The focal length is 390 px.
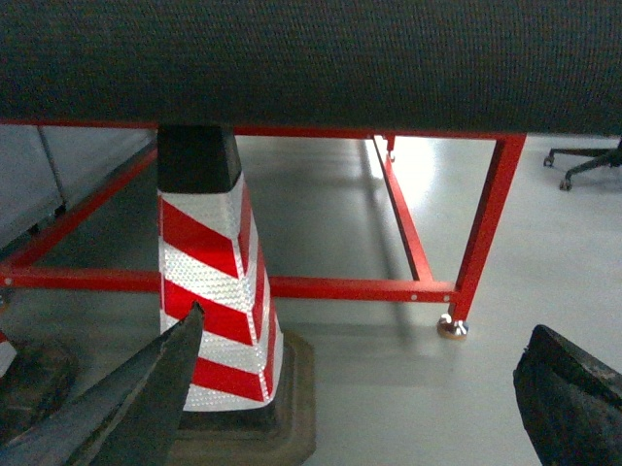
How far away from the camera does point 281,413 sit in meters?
0.769

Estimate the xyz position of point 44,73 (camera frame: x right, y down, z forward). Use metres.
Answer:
(-0.096, -0.058, 0.135)

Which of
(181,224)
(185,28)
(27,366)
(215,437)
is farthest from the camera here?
(27,366)

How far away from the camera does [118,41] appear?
12.7cm

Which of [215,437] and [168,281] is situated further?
[215,437]

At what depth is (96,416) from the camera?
0.066 meters

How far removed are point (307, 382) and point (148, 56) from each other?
2.671ft

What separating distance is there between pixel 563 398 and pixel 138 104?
16.0cm

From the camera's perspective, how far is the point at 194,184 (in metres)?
0.540

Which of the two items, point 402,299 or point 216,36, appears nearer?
point 216,36

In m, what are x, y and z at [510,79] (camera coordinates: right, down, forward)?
(0.066, -0.055, 0.132)

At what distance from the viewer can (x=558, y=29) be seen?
4.82 inches

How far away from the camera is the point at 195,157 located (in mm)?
523

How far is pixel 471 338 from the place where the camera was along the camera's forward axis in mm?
997

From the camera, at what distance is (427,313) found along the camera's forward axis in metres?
1.069

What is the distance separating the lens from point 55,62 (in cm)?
13.2

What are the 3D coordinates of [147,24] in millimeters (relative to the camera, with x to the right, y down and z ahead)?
(-55, -69, 123)

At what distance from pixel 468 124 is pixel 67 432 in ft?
0.487

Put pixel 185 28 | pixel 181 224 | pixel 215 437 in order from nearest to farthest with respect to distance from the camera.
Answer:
pixel 185 28 → pixel 181 224 → pixel 215 437

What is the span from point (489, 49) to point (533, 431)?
114 millimetres

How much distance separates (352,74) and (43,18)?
0.334ft

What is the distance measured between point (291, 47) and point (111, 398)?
0.360 ft

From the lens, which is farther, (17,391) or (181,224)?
(17,391)
